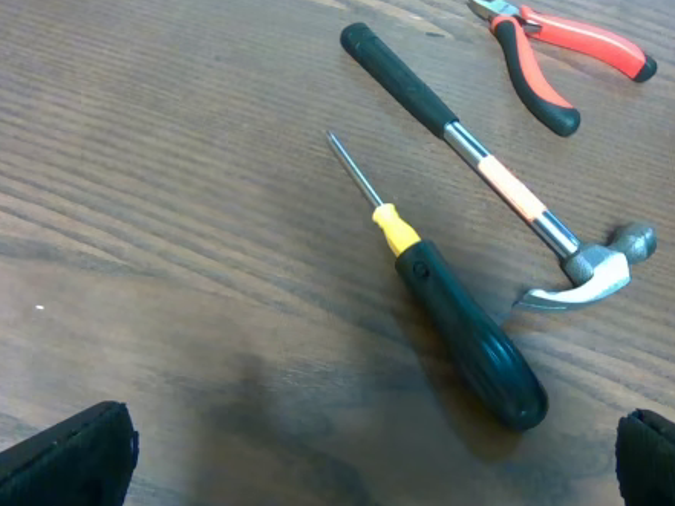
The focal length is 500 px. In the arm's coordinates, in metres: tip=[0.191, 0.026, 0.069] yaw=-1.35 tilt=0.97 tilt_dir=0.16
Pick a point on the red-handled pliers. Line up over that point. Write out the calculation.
Red-handled pliers: pixel (519, 23)
Where the gripper would land: (350, 476)
Error right in the picture ≈ 0.085 m
Error up in the picture ≈ 0.231 m
Picture right, in the arm's axes = (cos(yaw), sin(yaw)) = (cos(-1.35), sin(-1.35)) = (0.219, -0.976)
Picture up, in the arm's axes = (-sin(yaw), cos(yaw)) = (0.976, 0.219)
Move = error right × picture right + error up × picture up = 0.085 × (0.219, -0.976) + 0.231 × (0.976, 0.219) = (0.244, -0.032) m
Target = tip + move = (0.191, 0.026) + (0.244, -0.032) = (0.435, -0.006) m
Length of the move = √(0.244² + (-0.032)²) = 0.246 m
Lined up to begin with (within 0.02 m)? 0.246 ≥ 0.02, so no
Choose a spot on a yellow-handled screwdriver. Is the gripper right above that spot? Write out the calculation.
Yellow-handled screwdriver: pixel (492, 366)
Where the gripper would land: (350, 476)
Error right in the picture ≈ 0.046 m
Error up in the picture ≈ 0.034 m
Picture right, in the arm's axes = (cos(yaw), sin(yaw)) = (cos(-1.35), sin(-1.35)) = (0.219, -0.976)
Picture up, in the arm's axes = (-sin(yaw), cos(yaw)) = (0.976, 0.219)
Move = error right × picture right + error up × picture up = 0.046 × (0.219, -0.976) + 0.034 × (0.976, 0.219) = (0.043, -0.037) m
Target = tip + move = (0.191, 0.026) + (0.043, -0.037) = (0.234, -0.011) m
Length of the move = √(0.043² + (-0.037)²) = 0.057 m
Lined up (within 0.02 m)? 0.057 ≥ 0.02, so no
